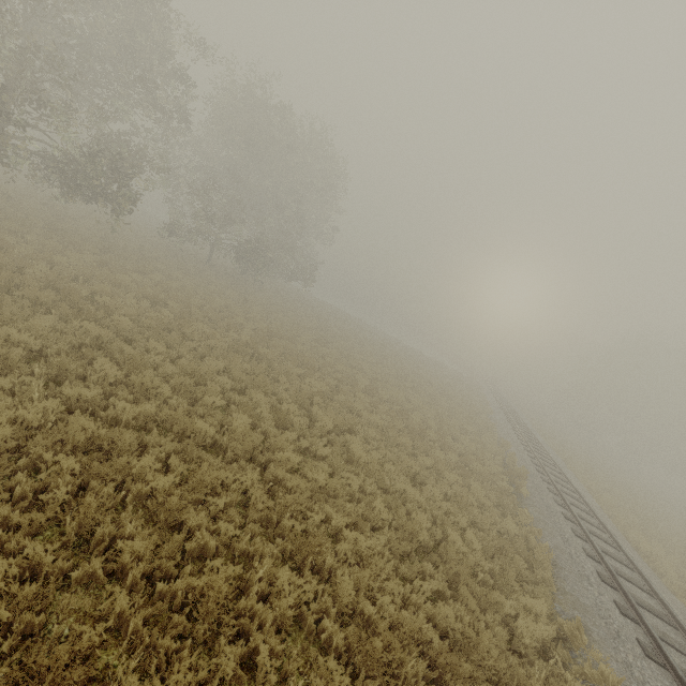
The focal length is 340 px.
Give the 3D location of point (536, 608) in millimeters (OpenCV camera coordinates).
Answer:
(4268, 5852, 7566)

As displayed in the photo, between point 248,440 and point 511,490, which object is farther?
point 511,490

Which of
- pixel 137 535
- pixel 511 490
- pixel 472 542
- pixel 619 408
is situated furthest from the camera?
pixel 619 408

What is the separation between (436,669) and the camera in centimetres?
537

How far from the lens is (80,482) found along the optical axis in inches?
225

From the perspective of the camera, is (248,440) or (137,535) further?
(248,440)

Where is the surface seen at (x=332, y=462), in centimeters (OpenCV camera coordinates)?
(-29, 337, 968)

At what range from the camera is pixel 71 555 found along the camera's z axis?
4.67 meters

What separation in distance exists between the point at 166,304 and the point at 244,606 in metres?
14.4

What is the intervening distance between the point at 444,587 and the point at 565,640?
305 centimetres

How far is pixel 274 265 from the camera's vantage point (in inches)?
1337

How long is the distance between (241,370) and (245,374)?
56cm

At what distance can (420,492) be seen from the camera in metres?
10.3

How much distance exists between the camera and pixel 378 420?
13.7 metres

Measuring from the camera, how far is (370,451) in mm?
11516

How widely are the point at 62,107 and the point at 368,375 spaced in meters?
20.1

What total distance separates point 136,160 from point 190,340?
55.6 ft

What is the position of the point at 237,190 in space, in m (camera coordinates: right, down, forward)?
(-9.27, -13.41, 30.11)

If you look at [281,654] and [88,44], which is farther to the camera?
[88,44]

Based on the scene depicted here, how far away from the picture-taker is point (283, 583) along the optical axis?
207 inches

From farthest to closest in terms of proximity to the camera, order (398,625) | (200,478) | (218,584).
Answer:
(200,478) > (398,625) > (218,584)

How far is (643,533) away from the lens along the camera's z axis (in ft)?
55.6

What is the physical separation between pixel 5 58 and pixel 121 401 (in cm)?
1676
